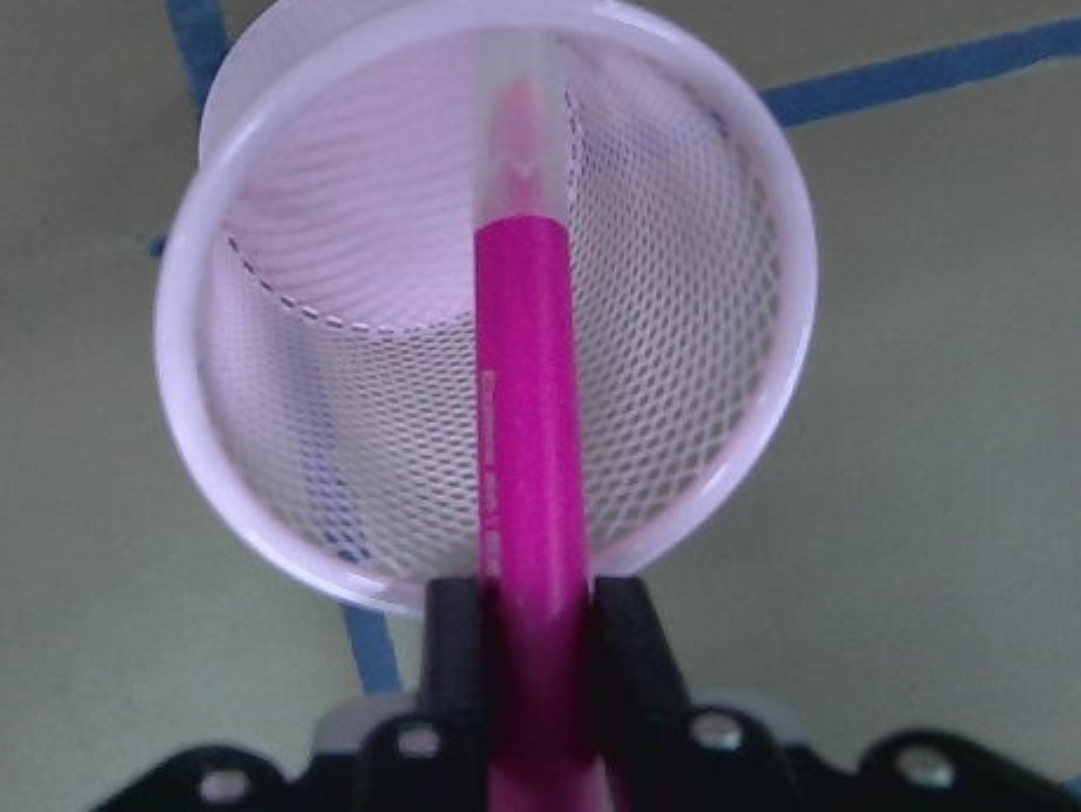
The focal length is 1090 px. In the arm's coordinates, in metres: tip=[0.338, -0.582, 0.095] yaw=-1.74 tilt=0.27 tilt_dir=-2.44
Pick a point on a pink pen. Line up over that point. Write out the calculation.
Pink pen: at (547, 770)
Where the gripper would land: (535, 646)
Error right in the picture ≈ -0.006 m
Error up in the picture ≈ 0.002 m
Picture right, in the arm's axes = (cos(yaw), sin(yaw)) = (cos(-1.74), sin(-1.74)) = (-0.168, -0.986)
Picture up, in the arm's axes = (-sin(yaw), cos(yaw)) = (0.986, -0.168)
Move = error right · picture right + error up · picture up = -0.006 · (-0.168, -0.986) + 0.002 · (0.986, -0.168) = (0.003, 0.006) m
Target = tip + move = (0.338, -0.582) + (0.003, 0.006) = (0.341, -0.576) m
Length of the move = √(0.003² + 0.006²) = 0.007 m
Lined up before the move (within 0.02 m)? 0.007 < 0.02, so yes
